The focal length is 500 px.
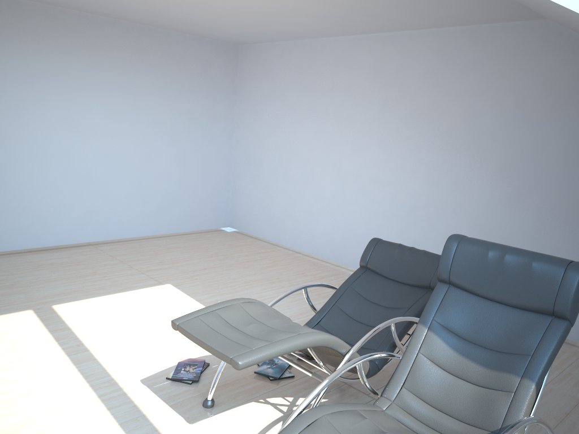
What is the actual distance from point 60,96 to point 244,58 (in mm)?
2824

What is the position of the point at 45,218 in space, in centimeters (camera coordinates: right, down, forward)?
(-304, 2, 625)

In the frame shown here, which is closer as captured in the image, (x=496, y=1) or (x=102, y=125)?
(x=496, y=1)

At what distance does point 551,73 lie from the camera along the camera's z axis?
462cm

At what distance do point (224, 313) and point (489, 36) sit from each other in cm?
394

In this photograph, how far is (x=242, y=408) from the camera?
321cm

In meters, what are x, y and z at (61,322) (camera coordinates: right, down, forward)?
(-1.94, 0.90, 4.26)

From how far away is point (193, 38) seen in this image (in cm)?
720

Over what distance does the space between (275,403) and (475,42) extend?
159 inches

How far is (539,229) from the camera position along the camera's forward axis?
479 cm

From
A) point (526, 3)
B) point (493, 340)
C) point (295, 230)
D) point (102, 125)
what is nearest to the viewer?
point (493, 340)

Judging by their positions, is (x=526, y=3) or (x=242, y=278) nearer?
(x=526, y=3)

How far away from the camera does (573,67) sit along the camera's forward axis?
4484 mm

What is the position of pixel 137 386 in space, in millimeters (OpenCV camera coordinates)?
(-1020, 1138, 3358)

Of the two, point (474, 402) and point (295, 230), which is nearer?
point (474, 402)

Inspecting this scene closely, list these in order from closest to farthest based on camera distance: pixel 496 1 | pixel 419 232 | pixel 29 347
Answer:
pixel 29 347 < pixel 496 1 < pixel 419 232

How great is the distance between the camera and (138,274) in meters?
5.67

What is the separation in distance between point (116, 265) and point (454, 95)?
427cm

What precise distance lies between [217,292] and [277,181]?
8.33 ft

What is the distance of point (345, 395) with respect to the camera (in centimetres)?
346

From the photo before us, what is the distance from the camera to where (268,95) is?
7384mm

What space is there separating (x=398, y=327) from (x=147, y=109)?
4994mm

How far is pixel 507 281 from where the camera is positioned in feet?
8.65
